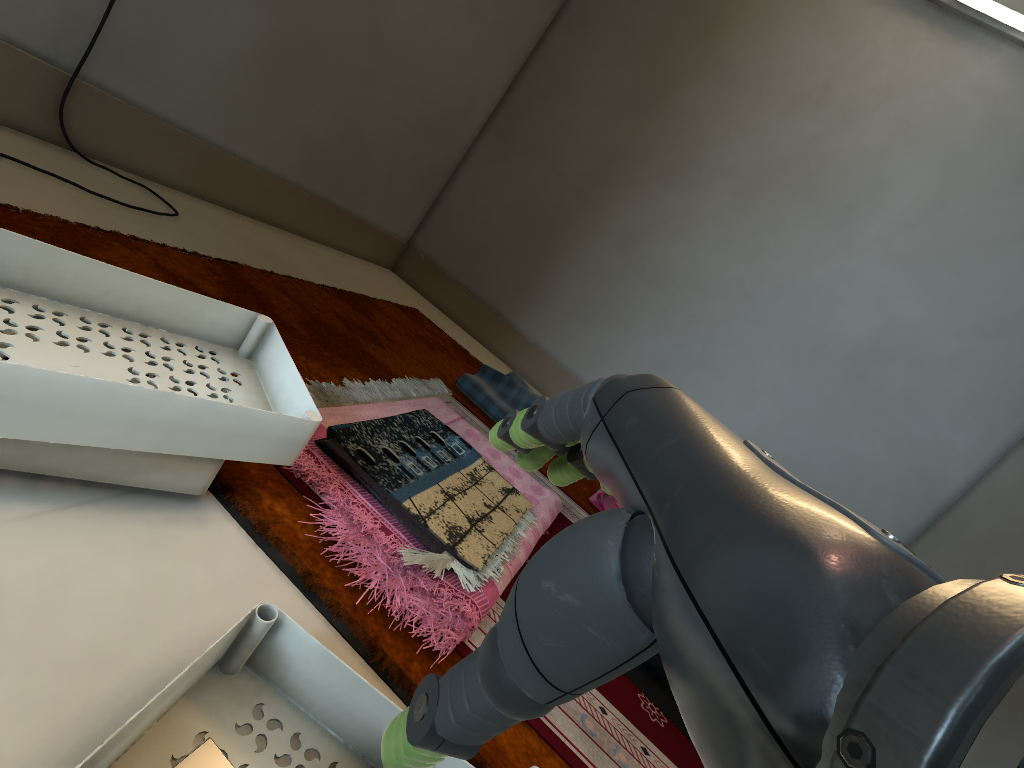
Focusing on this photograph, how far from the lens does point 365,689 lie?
361 millimetres

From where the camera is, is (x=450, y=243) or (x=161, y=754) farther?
(x=450, y=243)

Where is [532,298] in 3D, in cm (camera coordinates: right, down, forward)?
(8.7, -36.2, 204.7)

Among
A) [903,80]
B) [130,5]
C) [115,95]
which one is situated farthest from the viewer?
[903,80]

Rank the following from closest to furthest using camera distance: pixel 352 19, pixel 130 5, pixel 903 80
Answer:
1. pixel 130 5
2. pixel 352 19
3. pixel 903 80

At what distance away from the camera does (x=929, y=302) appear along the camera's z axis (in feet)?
5.400

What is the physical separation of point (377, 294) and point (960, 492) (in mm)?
2093

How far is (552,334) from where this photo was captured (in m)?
2.026

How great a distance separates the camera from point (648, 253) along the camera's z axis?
1.906m

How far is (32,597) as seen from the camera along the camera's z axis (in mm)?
327

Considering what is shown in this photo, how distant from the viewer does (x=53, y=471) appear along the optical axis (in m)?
0.398

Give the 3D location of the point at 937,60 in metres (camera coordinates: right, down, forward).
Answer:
(1.425, -1.083, 1.621)

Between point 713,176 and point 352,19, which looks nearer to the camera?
point 352,19

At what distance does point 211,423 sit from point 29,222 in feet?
1.842

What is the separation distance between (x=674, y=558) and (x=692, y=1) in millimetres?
2386

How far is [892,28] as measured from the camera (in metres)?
1.655

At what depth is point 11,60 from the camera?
0.864m

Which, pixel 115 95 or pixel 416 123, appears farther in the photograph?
pixel 416 123

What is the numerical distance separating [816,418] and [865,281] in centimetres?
50.7

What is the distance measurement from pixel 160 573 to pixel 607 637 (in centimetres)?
44.2

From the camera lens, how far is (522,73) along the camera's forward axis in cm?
203.3

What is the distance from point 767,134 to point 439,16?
1217 mm

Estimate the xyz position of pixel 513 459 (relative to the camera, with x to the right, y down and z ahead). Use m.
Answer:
(0.003, 0.174, 1.115)
